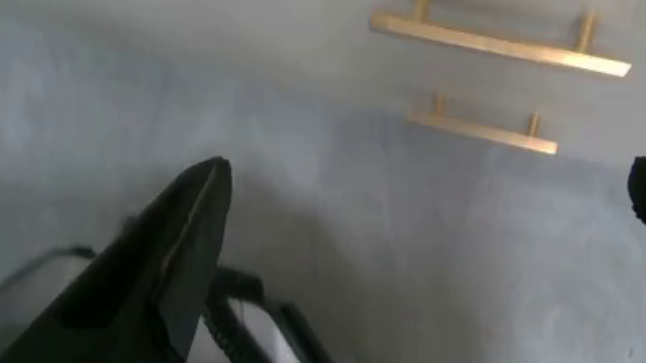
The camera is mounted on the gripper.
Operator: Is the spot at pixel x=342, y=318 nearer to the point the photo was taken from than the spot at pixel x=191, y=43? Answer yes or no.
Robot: No
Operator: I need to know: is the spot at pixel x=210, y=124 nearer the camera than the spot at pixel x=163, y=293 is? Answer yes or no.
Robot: No
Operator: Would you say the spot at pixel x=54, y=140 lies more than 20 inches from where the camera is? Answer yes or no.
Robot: Yes
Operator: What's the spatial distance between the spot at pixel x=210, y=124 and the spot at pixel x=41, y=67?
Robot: 11.5 inches
